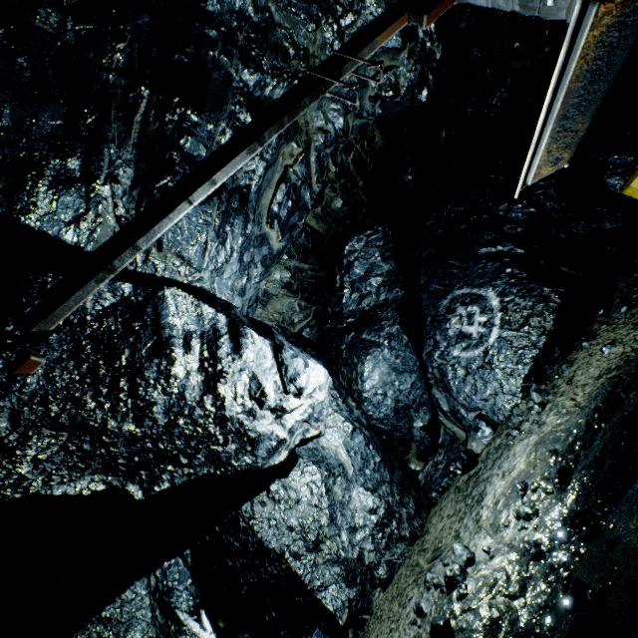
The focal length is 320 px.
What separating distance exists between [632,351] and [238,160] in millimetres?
5764

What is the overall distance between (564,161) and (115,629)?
24.6 feet

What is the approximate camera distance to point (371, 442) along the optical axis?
7680 mm

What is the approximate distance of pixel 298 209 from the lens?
654 cm

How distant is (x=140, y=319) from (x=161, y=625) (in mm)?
4890

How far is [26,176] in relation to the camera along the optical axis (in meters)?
2.76

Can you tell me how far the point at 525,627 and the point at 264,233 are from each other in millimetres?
6056

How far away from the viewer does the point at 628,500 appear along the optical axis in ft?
9.96

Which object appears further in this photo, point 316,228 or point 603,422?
point 316,228

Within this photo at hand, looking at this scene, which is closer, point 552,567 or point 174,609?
point 552,567

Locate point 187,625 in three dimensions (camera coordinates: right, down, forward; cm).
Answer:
(-196, 458, 476)

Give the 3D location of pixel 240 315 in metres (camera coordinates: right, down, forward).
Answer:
(-1.19, -0.05, 4.86)

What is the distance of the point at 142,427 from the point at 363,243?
24.7ft

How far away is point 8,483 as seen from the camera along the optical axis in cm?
205

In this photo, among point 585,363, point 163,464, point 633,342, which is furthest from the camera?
point 585,363

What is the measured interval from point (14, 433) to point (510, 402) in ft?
26.5

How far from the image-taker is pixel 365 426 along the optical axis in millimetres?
7883

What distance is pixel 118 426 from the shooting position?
2.66m

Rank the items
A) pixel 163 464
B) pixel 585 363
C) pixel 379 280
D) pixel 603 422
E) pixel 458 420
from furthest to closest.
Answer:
pixel 379 280
pixel 458 420
pixel 585 363
pixel 603 422
pixel 163 464

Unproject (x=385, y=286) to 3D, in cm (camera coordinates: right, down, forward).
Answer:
(190, -93, 913)

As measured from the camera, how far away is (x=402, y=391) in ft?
27.7

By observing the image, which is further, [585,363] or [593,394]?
[585,363]

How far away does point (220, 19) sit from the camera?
3717 millimetres
